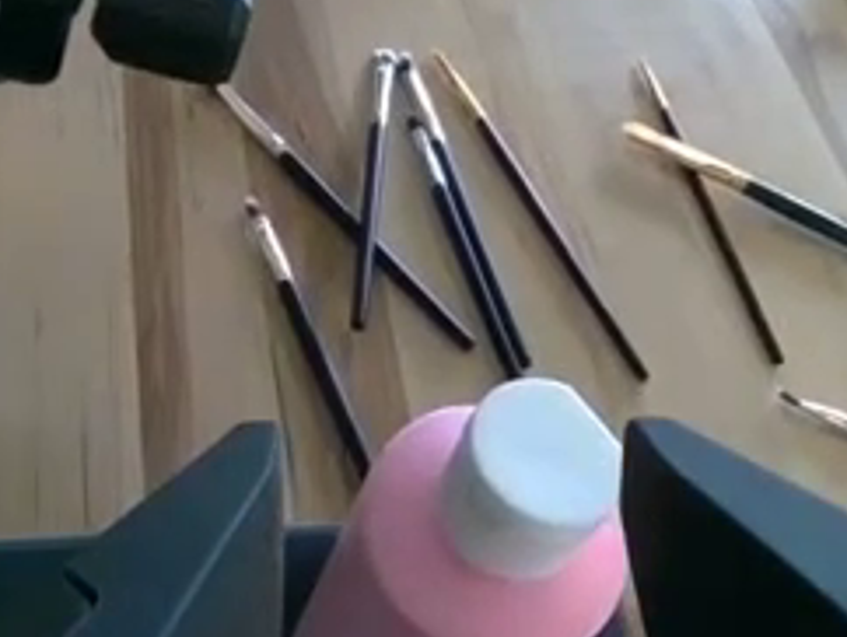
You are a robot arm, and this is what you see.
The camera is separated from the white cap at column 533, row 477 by 18 centimetres.
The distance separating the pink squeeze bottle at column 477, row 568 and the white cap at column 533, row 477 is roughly 2 centimetres.
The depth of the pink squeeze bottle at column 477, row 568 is 19 centimetres.
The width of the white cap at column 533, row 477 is 3 centimetres.
